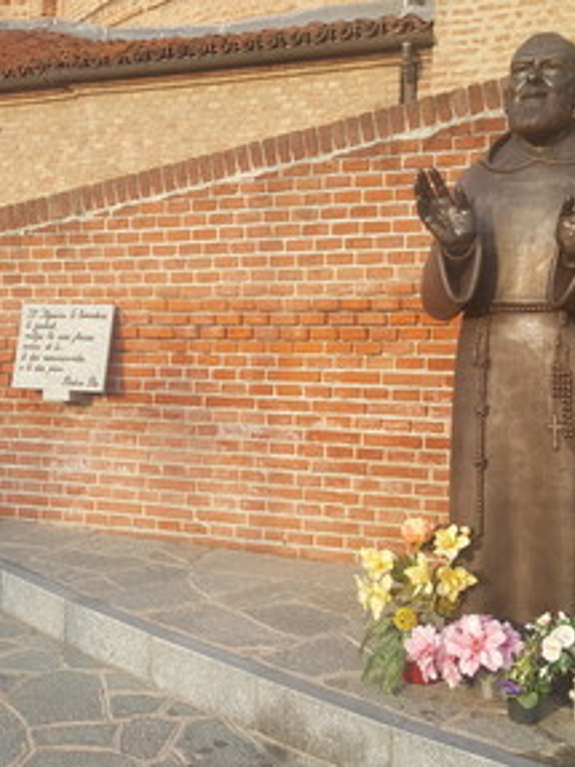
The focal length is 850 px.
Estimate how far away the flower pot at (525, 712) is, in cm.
315.8
